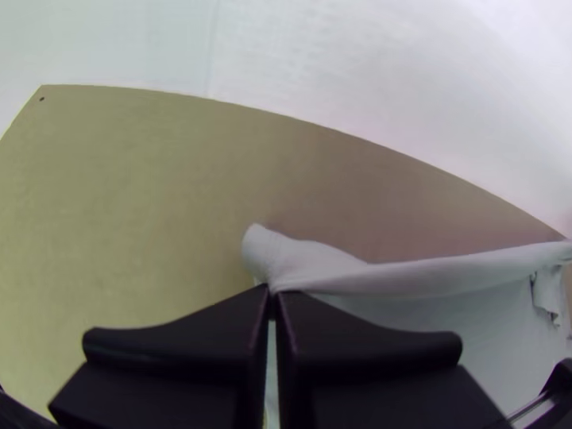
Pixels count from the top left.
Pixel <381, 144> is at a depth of 31.8 cm.
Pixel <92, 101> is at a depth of 21.0 cm.
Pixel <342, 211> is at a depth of 23.1 cm.
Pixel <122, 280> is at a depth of 15.4 cm.
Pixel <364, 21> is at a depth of 19.4 cm.
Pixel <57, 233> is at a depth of 15.0 cm.
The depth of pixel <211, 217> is 19.4 cm.
